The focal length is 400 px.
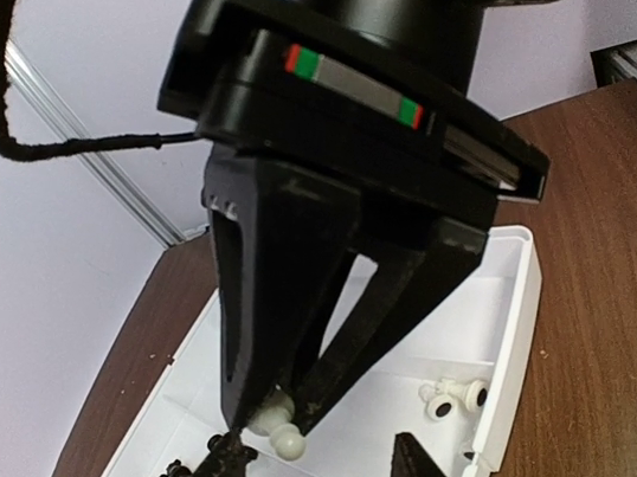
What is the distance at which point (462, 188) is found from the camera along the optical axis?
8.4 centimetres

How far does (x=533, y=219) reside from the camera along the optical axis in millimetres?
267

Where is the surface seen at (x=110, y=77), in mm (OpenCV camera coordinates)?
(-300, -234, 493)

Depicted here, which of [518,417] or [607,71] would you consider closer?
[518,417]

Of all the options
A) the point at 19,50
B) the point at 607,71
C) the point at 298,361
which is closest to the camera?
the point at 298,361

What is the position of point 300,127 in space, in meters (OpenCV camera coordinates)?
(-0.003, -0.019, 0.067)

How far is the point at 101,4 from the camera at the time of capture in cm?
41.0

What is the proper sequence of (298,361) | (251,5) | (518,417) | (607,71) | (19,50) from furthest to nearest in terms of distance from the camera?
1. (19,50)
2. (607,71)
3. (518,417)
4. (298,361)
5. (251,5)

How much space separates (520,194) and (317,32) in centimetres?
7.2

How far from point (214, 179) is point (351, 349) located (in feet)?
0.183

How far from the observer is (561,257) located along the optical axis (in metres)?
0.232

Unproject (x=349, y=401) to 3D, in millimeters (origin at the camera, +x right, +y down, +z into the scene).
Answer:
(21, 106, 245)

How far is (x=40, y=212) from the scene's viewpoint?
1.631ft

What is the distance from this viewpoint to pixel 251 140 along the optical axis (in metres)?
0.065

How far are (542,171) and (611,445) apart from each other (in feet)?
0.488

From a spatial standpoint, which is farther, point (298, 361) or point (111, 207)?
point (111, 207)

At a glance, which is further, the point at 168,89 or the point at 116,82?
the point at 116,82

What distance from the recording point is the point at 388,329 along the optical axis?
0.096 metres

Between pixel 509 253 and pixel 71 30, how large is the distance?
601mm

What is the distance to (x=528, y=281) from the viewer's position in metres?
0.198

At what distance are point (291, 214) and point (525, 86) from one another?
44.4 centimetres

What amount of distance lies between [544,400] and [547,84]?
0.369m

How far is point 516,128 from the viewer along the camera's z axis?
352 mm
